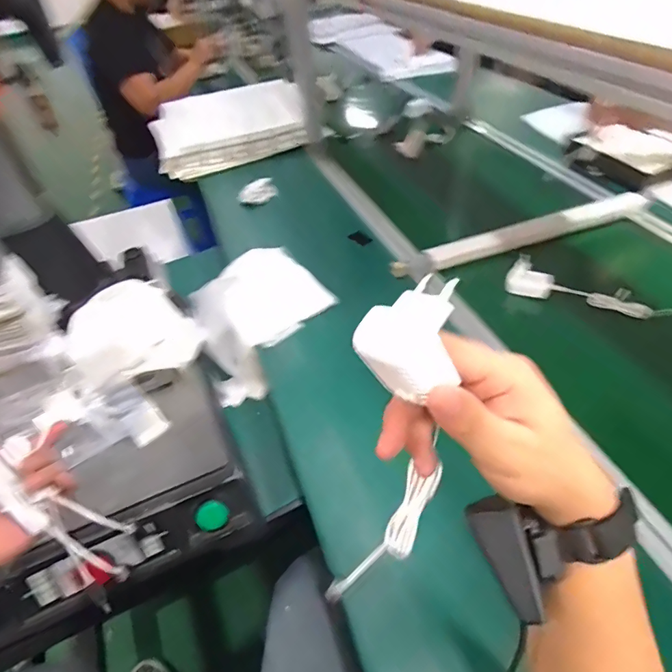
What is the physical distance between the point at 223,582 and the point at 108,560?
743 millimetres

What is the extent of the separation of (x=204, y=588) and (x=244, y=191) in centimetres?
98.4

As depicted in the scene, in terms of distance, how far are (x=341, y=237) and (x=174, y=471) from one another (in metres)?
0.657

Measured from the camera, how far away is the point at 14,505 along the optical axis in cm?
44.8

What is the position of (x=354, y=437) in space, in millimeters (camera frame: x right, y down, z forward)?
(33, 184, 819)

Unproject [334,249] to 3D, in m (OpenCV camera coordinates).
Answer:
(-0.002, -0.203, 1.063)

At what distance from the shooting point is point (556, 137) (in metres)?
1.115

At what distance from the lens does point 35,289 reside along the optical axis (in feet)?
1.749

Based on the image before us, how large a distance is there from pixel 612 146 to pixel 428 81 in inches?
28.32

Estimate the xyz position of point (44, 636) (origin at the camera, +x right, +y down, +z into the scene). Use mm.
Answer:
(-342, 352, 532)

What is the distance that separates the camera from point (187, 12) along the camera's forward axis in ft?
7.244

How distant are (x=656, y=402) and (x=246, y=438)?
0.706 metres

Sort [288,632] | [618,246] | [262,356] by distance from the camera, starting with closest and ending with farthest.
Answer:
[288,632] < [262,356] < [618,246]

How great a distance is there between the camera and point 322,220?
106.3 cm

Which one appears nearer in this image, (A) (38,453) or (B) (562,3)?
(A) (38,453)

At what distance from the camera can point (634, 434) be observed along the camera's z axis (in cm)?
80.7

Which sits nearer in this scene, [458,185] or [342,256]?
[342,256]

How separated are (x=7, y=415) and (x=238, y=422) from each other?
0.308 m

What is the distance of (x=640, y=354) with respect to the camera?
79.5cm

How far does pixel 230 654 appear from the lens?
1.057m

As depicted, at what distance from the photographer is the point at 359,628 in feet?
1.449

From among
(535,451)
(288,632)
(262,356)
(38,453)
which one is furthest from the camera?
(262,356)

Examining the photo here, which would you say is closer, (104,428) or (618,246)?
(104,428)
